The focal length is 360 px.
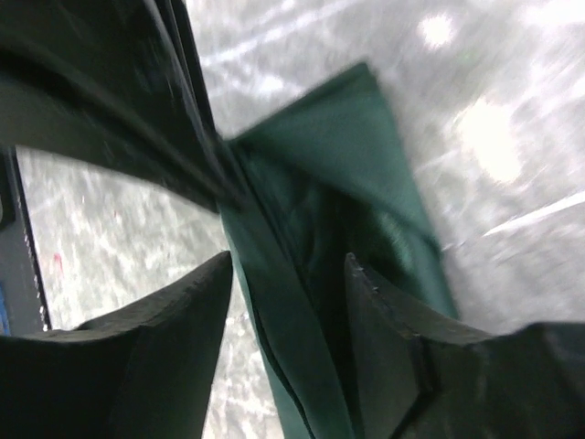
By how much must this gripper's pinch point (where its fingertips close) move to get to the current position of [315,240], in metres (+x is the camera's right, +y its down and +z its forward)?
(0.013, -0.007, 0.024)

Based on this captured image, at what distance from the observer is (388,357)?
77 mm

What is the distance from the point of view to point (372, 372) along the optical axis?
0.095 meters

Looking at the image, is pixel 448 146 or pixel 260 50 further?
pixel 260 50

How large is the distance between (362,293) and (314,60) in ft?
0.422

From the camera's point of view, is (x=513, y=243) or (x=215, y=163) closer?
(x=215, y=163)

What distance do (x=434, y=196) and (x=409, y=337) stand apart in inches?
4.07

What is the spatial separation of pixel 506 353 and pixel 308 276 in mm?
135

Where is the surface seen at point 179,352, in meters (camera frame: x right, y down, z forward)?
(-0.030, 0.033, 0.088)

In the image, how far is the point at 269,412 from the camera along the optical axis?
0.195 metres

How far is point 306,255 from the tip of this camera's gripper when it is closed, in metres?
0.026

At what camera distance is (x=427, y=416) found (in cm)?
6.1

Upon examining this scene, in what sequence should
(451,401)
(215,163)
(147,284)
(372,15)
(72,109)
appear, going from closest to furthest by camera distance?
(451,401)
(72,109)
(215,163)
(372,15)
(147,284)

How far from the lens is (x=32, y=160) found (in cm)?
31.5

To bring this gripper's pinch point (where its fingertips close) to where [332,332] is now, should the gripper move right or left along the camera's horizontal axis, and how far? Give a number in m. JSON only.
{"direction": "right", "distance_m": 0.021}

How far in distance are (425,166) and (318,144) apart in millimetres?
49

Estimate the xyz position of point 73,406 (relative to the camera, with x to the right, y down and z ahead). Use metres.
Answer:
(-0.034, 0.028, 0.053)

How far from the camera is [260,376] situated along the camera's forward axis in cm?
19.8

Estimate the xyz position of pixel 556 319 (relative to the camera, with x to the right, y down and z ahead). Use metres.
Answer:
(0.097, 0.039, 0.135)

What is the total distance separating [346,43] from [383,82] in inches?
1.14

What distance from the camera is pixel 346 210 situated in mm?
167

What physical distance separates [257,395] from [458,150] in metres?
0.164

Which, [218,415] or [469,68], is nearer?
[469,68]

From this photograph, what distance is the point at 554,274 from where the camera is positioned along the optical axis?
0.135m

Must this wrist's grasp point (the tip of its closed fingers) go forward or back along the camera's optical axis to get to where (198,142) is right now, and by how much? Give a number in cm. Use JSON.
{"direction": "back", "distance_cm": 4.7}

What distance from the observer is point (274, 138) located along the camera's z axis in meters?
0.178

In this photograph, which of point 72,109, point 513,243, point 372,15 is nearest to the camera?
point 72,109
